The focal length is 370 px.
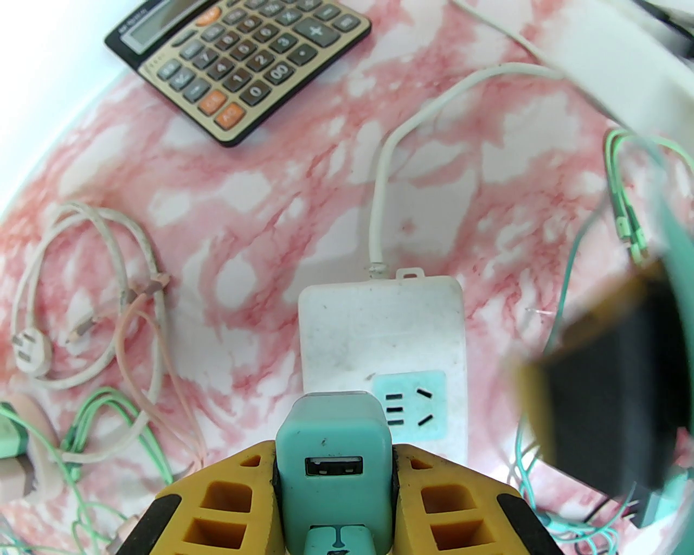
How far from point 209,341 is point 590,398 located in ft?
0.630

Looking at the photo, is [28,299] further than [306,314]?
Yes

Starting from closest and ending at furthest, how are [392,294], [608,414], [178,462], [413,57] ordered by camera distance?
[608,414], [392,294], [178,462], [413,57]

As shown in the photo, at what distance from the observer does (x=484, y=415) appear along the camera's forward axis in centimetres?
18.3

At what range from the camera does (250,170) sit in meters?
0.217

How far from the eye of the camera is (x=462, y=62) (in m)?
0.217

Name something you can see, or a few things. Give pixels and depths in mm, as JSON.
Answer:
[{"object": "white socket strip", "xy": [379, 325], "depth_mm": 167}, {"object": "teal USB plug", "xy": [333, 466], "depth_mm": 73}]

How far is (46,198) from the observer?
0.777ft

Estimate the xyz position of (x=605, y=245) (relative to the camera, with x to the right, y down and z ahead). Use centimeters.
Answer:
(17.7, -2.2, 18.9)

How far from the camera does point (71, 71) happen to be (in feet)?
0.730

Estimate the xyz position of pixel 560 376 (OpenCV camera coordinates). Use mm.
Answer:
(58, 25, 79)

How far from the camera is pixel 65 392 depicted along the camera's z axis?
0.209 meters

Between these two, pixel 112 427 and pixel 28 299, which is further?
pixel 28 299

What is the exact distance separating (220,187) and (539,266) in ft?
0.660

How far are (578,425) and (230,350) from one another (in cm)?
17.9

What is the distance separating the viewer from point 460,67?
21.7 centimetres

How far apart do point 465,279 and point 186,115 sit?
206mm

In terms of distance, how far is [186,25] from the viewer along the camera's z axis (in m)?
0.216
